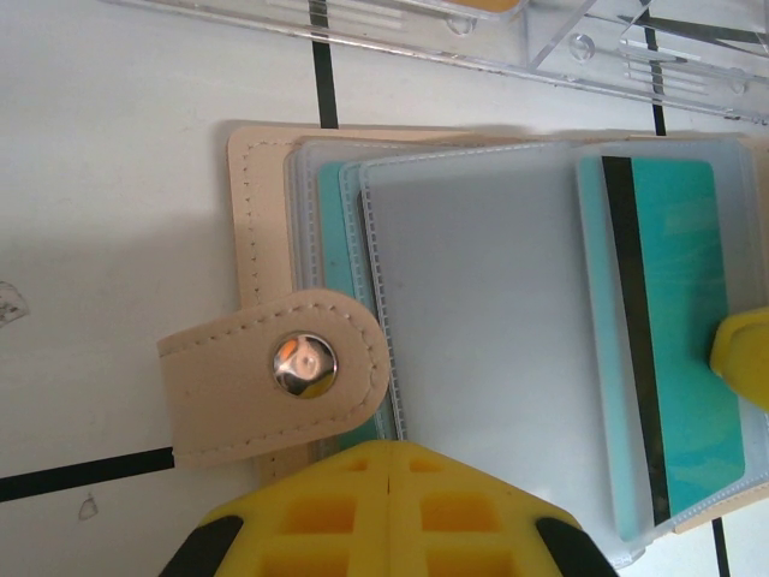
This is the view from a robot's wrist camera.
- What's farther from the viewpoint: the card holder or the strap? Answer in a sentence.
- The card holder, it's more distant.
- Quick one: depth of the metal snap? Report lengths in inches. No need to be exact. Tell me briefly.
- 3 inches from the camera.
